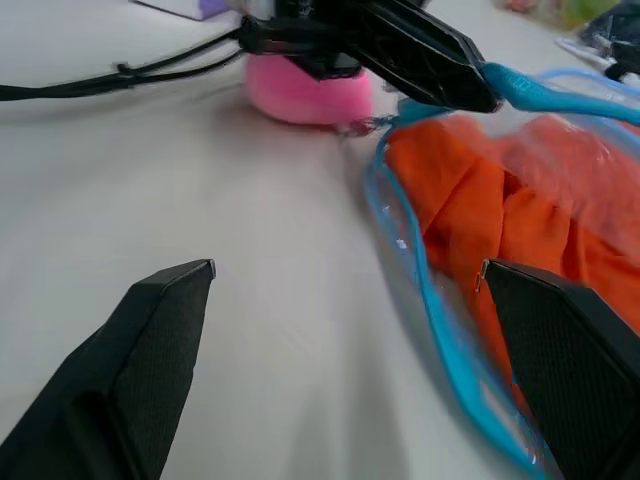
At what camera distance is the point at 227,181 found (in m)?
0.219

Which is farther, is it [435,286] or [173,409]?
[435,286]

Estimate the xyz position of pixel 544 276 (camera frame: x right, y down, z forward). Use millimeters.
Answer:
(47, 8, 81)

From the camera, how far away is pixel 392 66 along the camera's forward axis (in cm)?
17.2

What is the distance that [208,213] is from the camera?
201 millimetres

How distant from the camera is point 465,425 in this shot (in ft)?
0.469

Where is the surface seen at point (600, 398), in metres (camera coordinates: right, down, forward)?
(0.045, 0.025, 0.061)

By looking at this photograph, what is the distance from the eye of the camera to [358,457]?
13.2 centimetres

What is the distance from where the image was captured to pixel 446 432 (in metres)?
0.141

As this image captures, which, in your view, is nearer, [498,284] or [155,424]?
[155,424]

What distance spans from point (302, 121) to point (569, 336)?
0.720 feet

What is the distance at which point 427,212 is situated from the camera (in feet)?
0.641

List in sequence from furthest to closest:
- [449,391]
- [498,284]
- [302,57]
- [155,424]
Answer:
[302,57] → [449,391] → [498,284] → [155,424]

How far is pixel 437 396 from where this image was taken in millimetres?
150

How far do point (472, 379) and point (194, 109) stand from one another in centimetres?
22.4

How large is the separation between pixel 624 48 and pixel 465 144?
1.585ft

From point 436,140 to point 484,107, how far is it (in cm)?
5.8

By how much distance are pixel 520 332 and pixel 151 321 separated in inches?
2.93

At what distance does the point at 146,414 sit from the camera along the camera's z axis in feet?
0.210

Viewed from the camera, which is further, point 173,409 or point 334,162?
point 334,162

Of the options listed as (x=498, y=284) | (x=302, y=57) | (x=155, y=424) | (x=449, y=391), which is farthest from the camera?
(x=302, y=57)

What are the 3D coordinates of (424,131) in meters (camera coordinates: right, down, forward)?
(0.062, -0.061, 0.223)
